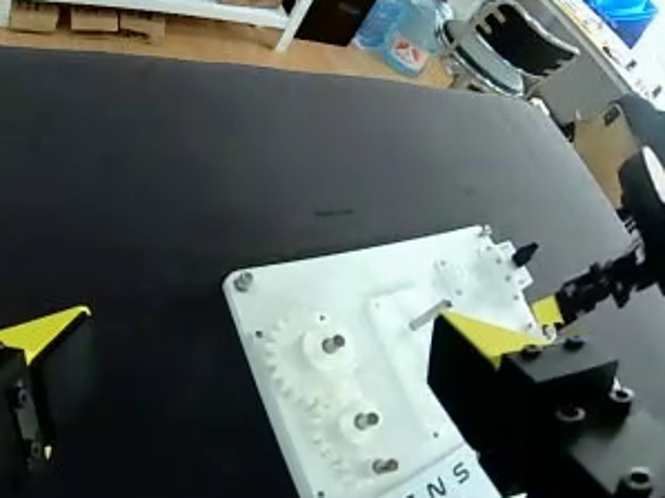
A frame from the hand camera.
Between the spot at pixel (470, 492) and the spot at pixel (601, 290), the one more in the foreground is the spot at pixel (470, 492).
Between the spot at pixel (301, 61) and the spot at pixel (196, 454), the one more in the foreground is the spot at pixel (196, 454).
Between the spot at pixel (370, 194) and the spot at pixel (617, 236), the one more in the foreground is the spot at pixel (370, 194).
